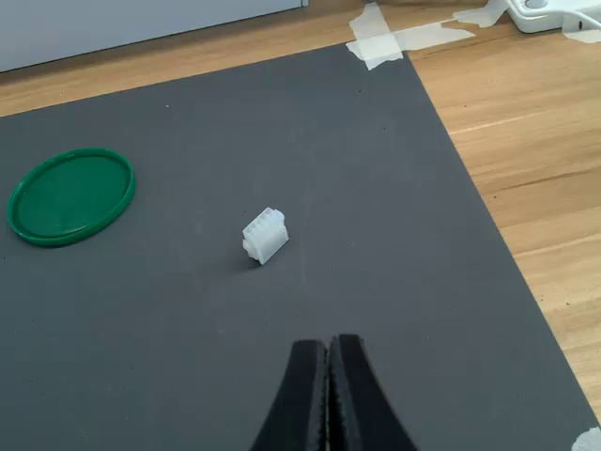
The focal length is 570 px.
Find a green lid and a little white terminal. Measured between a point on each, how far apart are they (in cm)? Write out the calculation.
Green lid: pixel (70, 195), depth ≈ 39.7 cm
Little white terminal: pixel (265, 234), depth ≈ 32.9 cm
Offset in the image plane ≈ 14.1 cm
Depth offset = 39.7 − 32.9 = 6.8 cm
Distance = √(offset in the image plane² + depth offset²) = √(14.1² + 6.8²) = 15.7 cm
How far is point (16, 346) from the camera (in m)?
0.327
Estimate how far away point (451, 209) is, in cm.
34.9
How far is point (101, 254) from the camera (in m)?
0.363
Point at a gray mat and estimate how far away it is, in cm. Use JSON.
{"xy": [282, 310], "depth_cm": 31.8}
